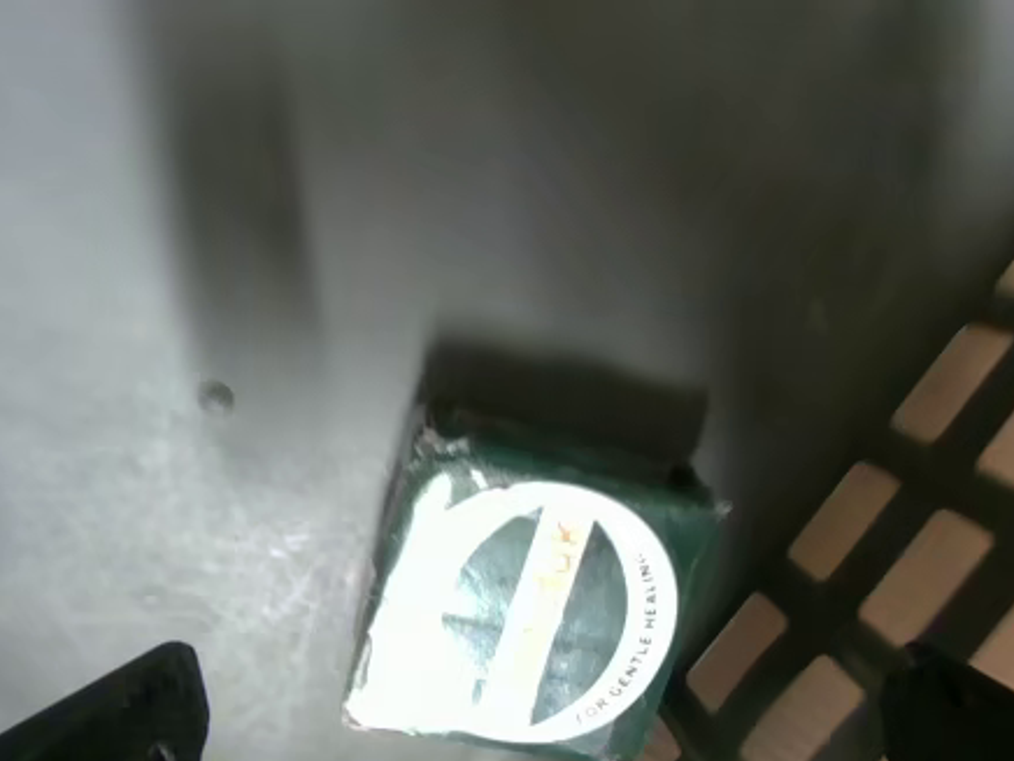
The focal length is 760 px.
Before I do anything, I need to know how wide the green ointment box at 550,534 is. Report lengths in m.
~0.062 meters
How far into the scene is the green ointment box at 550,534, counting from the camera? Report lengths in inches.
~5.7 inches
